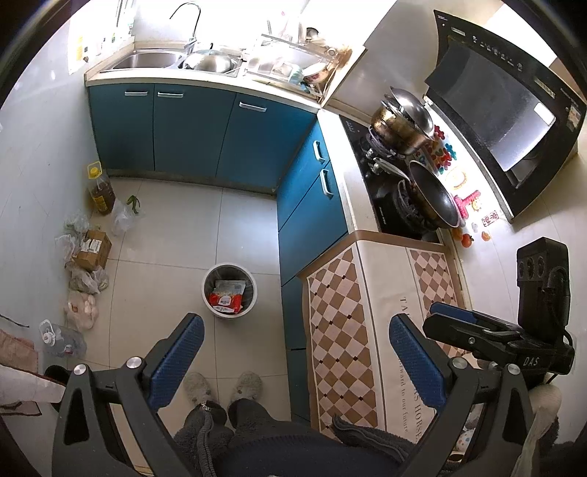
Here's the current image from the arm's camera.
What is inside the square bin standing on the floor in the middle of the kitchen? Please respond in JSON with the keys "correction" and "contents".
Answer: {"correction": "The bin on the floor is round, not square.", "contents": "some rubbish, including something red"}
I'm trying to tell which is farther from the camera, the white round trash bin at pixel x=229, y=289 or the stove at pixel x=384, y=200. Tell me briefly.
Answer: the white round trash bin
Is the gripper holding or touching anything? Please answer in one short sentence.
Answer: The gripper is not holding or touching anything.
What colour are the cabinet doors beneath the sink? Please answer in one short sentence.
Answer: The cabinet doors beneath the sink are blue.
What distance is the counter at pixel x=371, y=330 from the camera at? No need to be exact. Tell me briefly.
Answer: Roughly 51 centimetres from the viewpoint.
